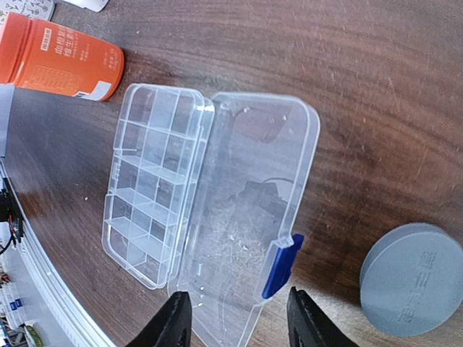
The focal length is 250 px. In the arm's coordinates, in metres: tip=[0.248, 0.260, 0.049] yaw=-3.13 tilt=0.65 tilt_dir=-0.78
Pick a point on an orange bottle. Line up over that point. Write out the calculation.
Orange bottle: at (47, 57)
Spot straight below the gripper: (270, 274)
Offset right in the picture: about -0.120 m
Offset up in the picture: about 0.134 m
Picture right, in the arm's axes = (cos(yaw), sin(yaw)) = (cos(-3.13), sin(-3.13)) = (-1.000, -0.012)
Picture up, in the arm's axes = (-sin(yaw), cos(yaw)) = (0.012, -1.000)
Move = offset right * picture right + offset up * picture up = -0.120 * (-1.000, -0.012) + 0.134 * (0.012, -1.000) = (0.122, -0.133) m
New position = tip + move = (0.248, 0.260) + (0.122, -0.133) = (0.370, 0.127) m
Length of the move = sqrt(0.122^2 + (-0.133)^2) = 0.180 m
Lined up to begin with (within 0.02 m)? 0.180 >= 0.02, so no
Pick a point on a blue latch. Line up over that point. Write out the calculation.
Blue latch: at (280, 272)
Spot straight below the gripper: (270, 274)
Offset right in the picture: about 0.017 m
Offset up in the picture: about 0.016 m
Picture right, in the arm's axes = (cos(yaw), sin(yaw)) = (cos(-3.13), sin(-3.13)) = (-1.000, -0.012)
Picture up, in the arm's axes = (-sin(yaw), cos(yaw)) = (0.012, -1.000)
Move = offset right * picture right + offset up * picture up = 0.017 * (-1.000, -0.012) + 0.016 * (0.012, -1.000) = (-0.017, -0.016) m
New position = tip + move = (0.248, 0.260) + (-0.017, -0.016) = (0.231, 0.244) m
Length of the move = sqrt((-0.017)^2 + (-0.016)^2) = 0.023 m
Lined up to begin with (within 0.02 m)? 0.023 >= 0.02, so no
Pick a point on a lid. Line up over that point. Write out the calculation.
Lid: at (210, 173)
Spot straight below the gripper: (270, 274)
Offset right in the picture: about -0.034 m
Offset up in the picture: about 0.055 m
Picture right, in the arm's axes = (cos(yaw), sin(yaw)) = (cos(-3.13), sin(-3.13)) = (-1.000, -0.012)
Picture up, in the arm's axes = (-sin(yaw), cos(yaw)) = (0.012, -1.000)
Move = offset right * picture right + offset up * picture up = -0.034 * (-1.000, -0.012) + 0.055 * (0.012, -1.000) = (0.035, -0.055) m
New position = tip + move = (0.248, 0.260) + (0.035, -0.055) = (0.283, 0.205) m
Length of the move = sqrt(0.035^2 + (-0.055)^2) = 0.065 m
Lined up to begin with (within 0.02 m)? 0.065 >= 0.02, so no
